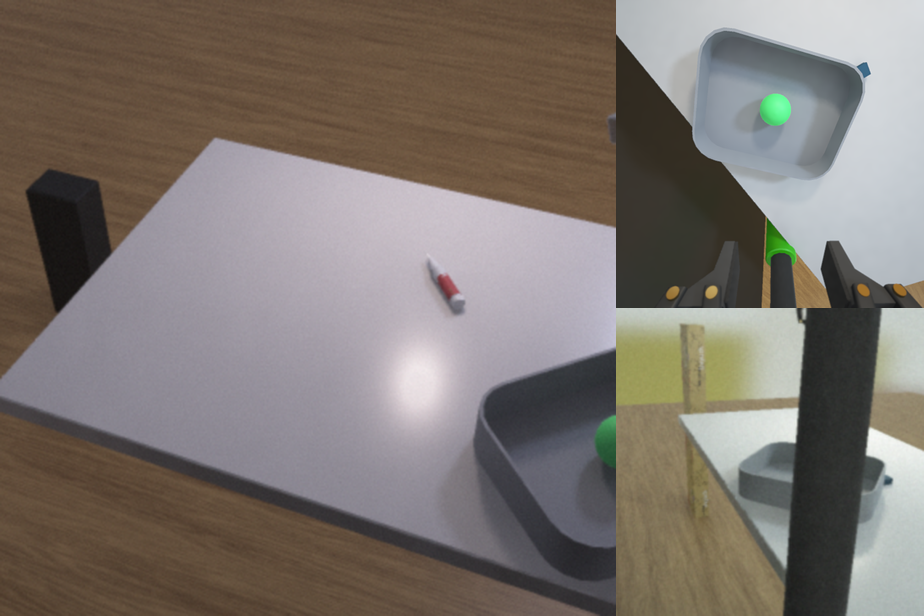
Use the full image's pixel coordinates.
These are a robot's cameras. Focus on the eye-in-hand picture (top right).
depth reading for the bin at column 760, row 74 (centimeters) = 33
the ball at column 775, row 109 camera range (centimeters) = 30
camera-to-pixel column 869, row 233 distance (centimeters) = 50
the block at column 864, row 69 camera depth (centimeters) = 32
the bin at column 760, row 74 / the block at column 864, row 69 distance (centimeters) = 18
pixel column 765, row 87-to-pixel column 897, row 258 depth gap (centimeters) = 20
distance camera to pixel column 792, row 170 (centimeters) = 38
